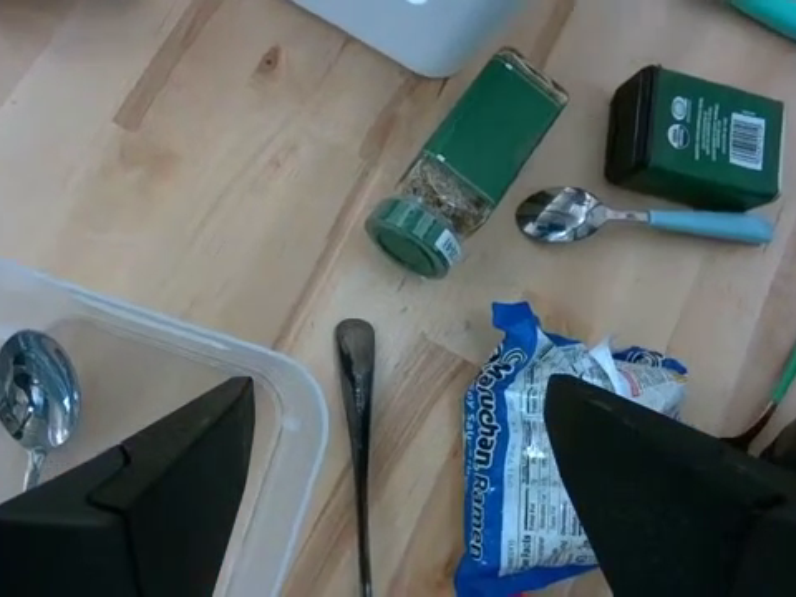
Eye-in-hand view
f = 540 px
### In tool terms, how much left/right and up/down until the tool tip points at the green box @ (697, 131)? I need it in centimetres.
Just 16.7 centimeters right and 4.5 centimeters up.

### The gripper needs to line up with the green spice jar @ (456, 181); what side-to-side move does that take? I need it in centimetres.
Estimate: 3.4 centimeters right.

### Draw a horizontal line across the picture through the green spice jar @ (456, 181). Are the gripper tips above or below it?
The gripper tips appear below the green spice jar @ (456, 181) in the picture.

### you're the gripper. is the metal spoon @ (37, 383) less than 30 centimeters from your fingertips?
yep

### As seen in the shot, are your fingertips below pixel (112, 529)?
Nope.

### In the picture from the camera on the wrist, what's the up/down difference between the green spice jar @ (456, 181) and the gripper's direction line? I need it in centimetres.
Just 2.5 centimeters up.

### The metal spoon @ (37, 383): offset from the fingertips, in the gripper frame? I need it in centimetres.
Shift 13.3 centimeters left, 4.5 centimeters down and 8.7 centimeters forward.

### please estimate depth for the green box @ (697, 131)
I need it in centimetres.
27.5 centimeters.

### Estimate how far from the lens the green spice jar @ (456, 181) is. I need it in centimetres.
It's roughly 23.3 centimeters from the lens.

